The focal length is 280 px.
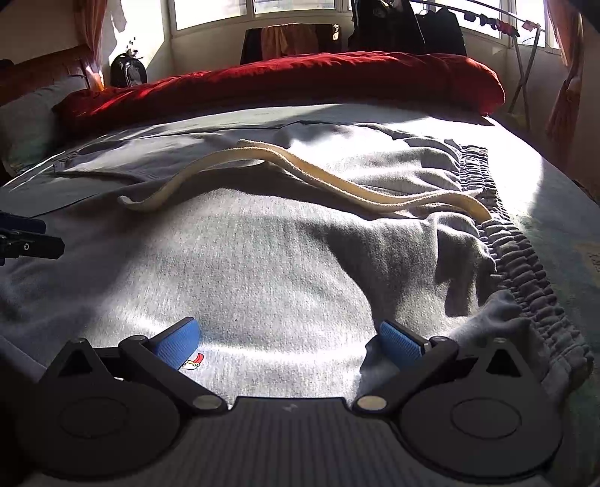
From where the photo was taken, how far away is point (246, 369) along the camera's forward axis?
0.12 meters

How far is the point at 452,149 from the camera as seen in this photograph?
0.26 metres

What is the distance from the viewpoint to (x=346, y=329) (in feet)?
0.45

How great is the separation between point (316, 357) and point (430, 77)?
0.82m

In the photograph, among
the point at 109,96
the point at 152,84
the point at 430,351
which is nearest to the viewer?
the point at 430,351

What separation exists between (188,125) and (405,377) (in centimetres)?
67.5

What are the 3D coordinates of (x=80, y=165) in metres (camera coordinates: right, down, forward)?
(-0.456, -0.201, 0.453)

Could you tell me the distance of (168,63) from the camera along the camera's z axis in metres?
1.95

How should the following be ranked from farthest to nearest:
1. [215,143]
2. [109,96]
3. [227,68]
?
[109,96] → [227,68] → [215,143]

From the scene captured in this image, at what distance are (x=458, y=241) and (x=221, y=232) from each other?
0.16 m

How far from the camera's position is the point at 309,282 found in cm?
15.9

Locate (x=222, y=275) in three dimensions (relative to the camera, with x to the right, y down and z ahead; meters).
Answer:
(-0.041, 0.011, 0.165)

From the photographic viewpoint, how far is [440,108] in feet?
2.02

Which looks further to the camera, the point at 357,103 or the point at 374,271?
the point at 357,103

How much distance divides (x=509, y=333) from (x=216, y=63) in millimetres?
2696

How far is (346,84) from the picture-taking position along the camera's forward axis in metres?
0.65

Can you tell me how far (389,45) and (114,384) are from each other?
1.61 meters

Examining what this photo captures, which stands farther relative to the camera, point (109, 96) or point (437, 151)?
point (109, 96)

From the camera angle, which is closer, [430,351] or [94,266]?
[430,351]

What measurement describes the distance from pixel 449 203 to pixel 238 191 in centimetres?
16.9

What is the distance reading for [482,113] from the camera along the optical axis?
24.88 inches

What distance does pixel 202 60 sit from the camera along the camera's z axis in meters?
1.98

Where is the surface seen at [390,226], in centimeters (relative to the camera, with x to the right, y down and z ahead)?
(6.5, -2.1, 17.3)
